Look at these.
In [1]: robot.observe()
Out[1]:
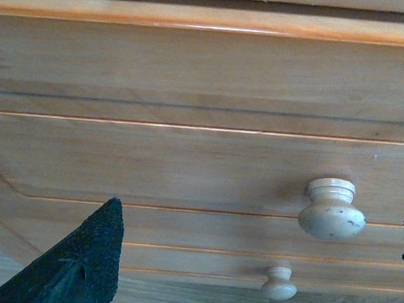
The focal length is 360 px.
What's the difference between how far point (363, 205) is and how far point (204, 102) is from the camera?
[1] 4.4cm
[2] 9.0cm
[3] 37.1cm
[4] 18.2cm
1
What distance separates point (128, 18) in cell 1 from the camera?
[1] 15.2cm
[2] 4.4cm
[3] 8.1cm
3
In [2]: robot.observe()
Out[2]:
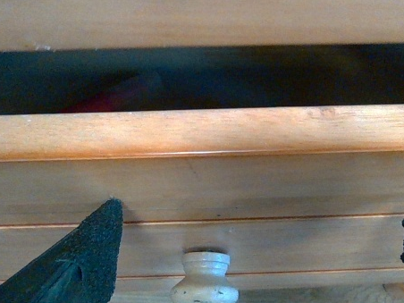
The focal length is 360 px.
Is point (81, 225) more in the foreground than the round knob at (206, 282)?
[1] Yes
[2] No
1
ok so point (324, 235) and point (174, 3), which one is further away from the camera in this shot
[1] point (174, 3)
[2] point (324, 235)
2
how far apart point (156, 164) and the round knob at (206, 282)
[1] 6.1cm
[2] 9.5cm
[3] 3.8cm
1
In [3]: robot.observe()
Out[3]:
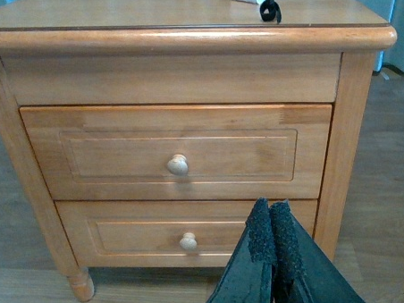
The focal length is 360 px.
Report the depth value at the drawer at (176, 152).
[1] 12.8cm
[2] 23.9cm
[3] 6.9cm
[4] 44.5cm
4
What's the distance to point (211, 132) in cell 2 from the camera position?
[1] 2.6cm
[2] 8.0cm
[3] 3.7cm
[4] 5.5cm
2
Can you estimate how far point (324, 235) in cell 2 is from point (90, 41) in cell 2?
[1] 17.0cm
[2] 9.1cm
2
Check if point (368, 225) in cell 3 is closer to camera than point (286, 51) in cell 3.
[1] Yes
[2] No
2
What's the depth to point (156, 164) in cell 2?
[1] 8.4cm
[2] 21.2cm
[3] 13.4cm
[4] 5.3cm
1
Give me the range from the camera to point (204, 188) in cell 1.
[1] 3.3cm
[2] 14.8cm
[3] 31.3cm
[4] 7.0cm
2
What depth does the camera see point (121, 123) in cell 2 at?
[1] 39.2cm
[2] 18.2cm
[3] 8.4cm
3
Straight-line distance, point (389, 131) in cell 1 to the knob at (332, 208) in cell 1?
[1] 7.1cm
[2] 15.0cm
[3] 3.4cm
3
